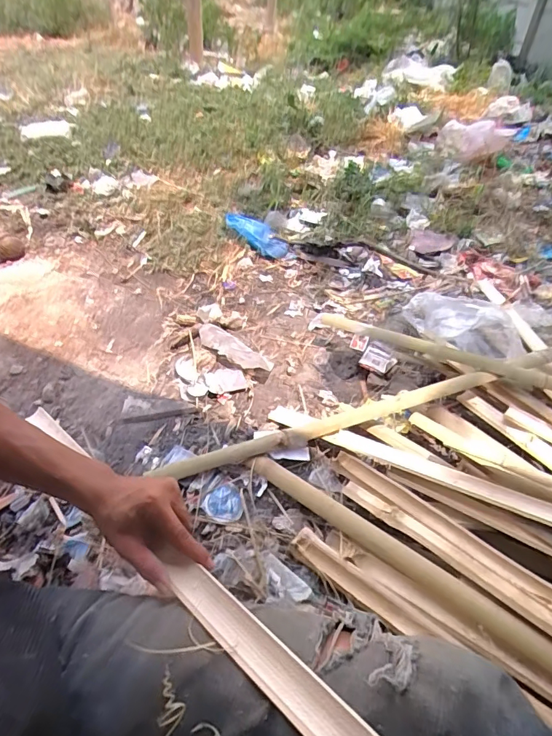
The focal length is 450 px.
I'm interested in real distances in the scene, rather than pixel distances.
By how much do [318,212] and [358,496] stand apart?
104.8 cm

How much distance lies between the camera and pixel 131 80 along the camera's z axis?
2.383 meters

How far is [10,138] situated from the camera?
1.803 metres

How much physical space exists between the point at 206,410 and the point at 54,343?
40.5cm

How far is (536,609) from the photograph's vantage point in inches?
23.89

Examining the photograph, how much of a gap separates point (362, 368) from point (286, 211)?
723mm

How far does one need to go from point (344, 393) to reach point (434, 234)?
2.505 feet

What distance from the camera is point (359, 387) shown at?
1000mm

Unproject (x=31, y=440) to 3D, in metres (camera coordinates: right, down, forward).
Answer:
(-0.257, 0.076, 0.471)

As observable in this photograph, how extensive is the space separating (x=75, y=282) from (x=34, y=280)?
101mm

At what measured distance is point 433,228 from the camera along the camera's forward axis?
1.476 meters

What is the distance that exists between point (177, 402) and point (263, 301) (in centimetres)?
40.2

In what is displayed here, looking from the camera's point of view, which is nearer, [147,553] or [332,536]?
[147,553]

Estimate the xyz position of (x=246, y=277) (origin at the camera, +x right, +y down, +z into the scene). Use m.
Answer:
(-0.082, -0.254, 1.264)

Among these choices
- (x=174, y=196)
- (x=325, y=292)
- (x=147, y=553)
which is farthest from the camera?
(x=174, y=196)

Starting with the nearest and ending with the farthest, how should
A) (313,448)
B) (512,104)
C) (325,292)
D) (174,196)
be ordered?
(313,448), (325,292), (174,196), (512,104)

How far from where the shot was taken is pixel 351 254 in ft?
4.378

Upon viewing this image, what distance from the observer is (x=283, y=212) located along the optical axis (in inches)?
58.74

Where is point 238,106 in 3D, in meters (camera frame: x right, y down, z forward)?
(-0.172, -1.212, 2.077)

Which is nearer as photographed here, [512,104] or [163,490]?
[163,490]

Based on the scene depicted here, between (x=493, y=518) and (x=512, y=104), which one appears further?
(x=512, y=104)

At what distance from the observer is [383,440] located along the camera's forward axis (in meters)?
0.858

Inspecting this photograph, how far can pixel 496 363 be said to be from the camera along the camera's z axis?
0.905 metres
